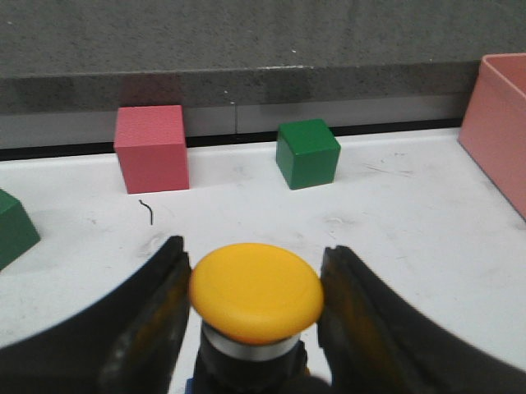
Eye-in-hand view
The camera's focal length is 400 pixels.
the yellow cap @ (255, 291) z distance from camera	4 in
